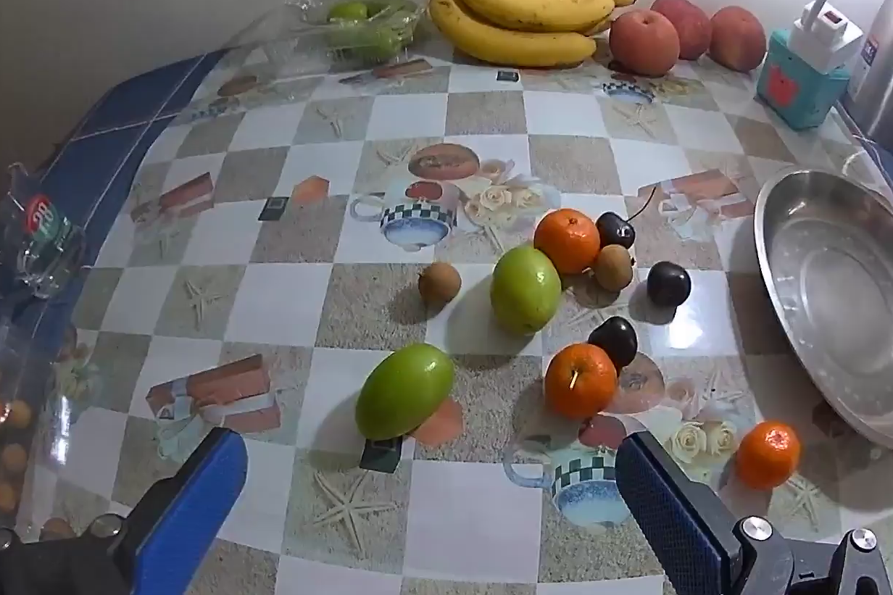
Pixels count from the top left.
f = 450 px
Q: Would the green fruit seen at [409, 384] go between two walls 3.5 in apart? Yes or no?
A: yes
Q: Looking at this picture, how long is the green fruit seen at [409, 384]?
A: about 2.3 in
